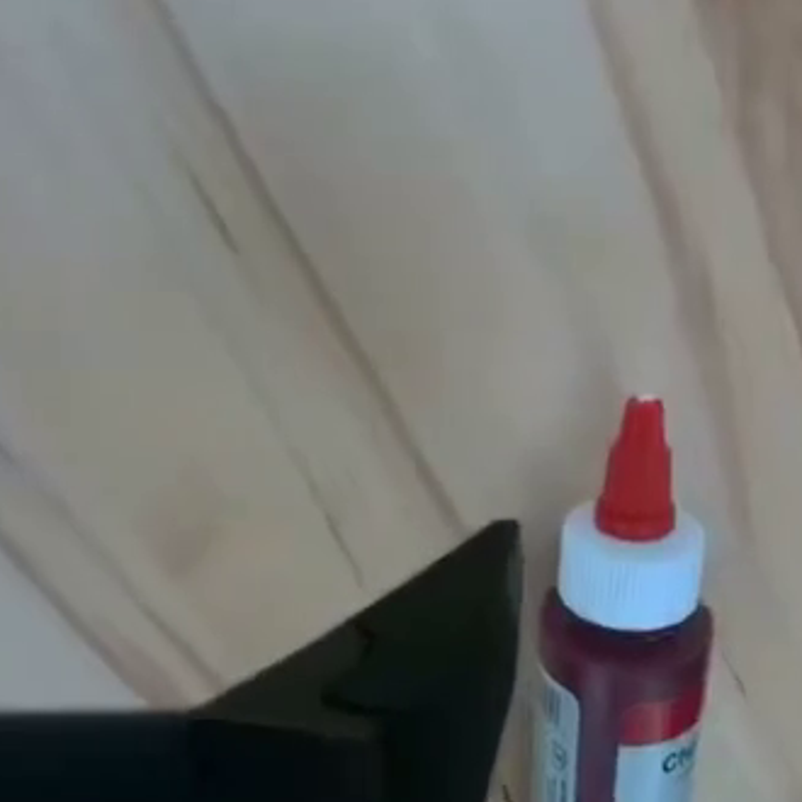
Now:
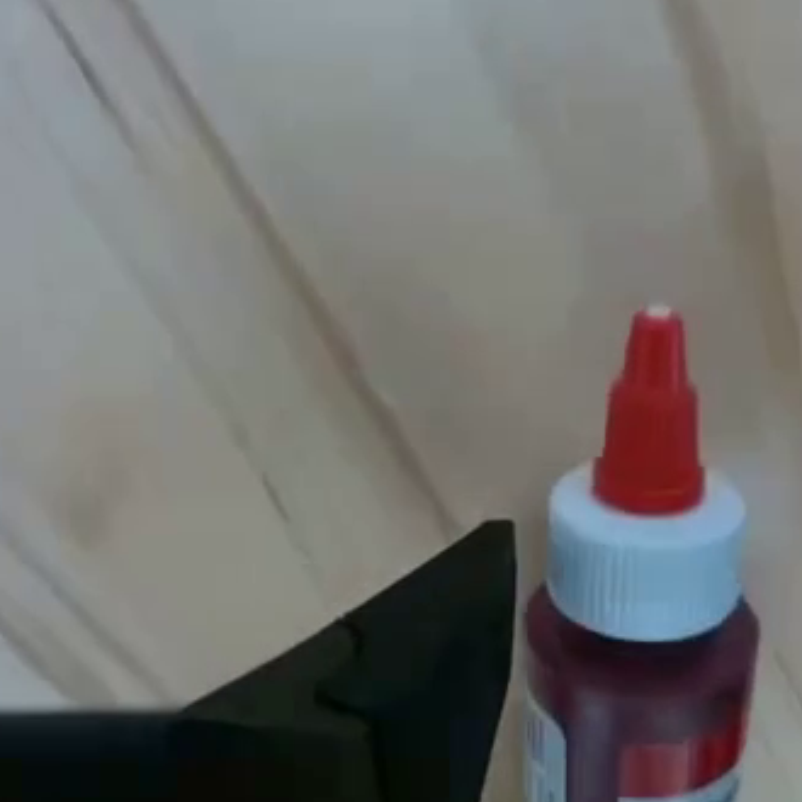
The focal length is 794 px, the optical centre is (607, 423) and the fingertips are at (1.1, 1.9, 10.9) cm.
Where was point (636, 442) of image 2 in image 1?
[628, 489]
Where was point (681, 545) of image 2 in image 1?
[661, 561]
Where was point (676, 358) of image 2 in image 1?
[657, 429]
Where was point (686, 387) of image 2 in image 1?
[664, 449]
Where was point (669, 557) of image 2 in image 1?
[653, 570]
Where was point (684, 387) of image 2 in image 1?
[662, 449]
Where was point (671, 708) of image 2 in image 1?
[655, 677]
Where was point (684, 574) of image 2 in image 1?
[663, 581]
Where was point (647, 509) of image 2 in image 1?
[636, 536]
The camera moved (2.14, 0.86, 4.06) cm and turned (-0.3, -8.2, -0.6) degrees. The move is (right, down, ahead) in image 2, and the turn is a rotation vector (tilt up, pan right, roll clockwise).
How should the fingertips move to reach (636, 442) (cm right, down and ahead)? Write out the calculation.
In image 1: (628, 489)
Lens distortion: small
Corrected for the turn = (628, 489) rotated by (0.3, 8.2, 0.6) degrees = (742, 487)
Disparity in x = 742 − 636 = 106 px
Pixels from centre = 742 − 607 = 135 px
Depth = (focal length × move right − pixels from centre × move ahead) ÷ disparity = (794 × 2.14 − 135 × 4.06) ÷ 106 = (1699.16 − 548.1) ÷ 106 = 1151.06 ÷ 106 = 10.9 cm
Right of the camera = (x − centre x) × depth ÷ focal length = (636 − 607) × 10.9 ÷ 794 = 0.4 cm
Down from the camera = (y − centre y) × depth ÷ focal length = (442 − 423) × 10.9 ÷ 794 = 0.3 cm
From the fingertips = (right, down, depth) − fingertips = (0.4, 0.3, 10.9) − (1.1, 1.9, 10.9) = (-0.7, -1.6, 0.0) cm
Between the fingers? maybe
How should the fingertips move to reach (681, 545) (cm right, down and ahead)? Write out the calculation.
In image 1: (661, 561)
Lens distortion: small
Corrected for the turn = (661, 561) rotated by (0.3, 8.2, 0.6) degrees = (776, 561)
Disparity in x = 776 − 681 = 95 px
Pixels from centre = 776 − 607 = 169 px
Depth = (focal length × move right − pixels from centre × move ahead) ÷ disparity = (794 × 2.14 − 169 × 4.06) ÷ 95 = (1699.16 − 686.14) ÷ 95 = 1013.02 ÷ 95 = 10.7 cm
Right of the camera = (x − centre x) × depth ÷ focal length = (681 − 607) × 10.7 ÷ 794 = 1.0 cm
Down from the camera = (y − centre y) × depth ÷ focal length = (545 − 423) × 10.7 ÷ 794 = 1.6 cm
From the fingertips = (right, down, depth) − fingertips = (1.0, 1.6, 10.7) − (1.1, 1.9, 10.9) = (-0.1, -0.3, -0.2) cm
Between the fingers? yes
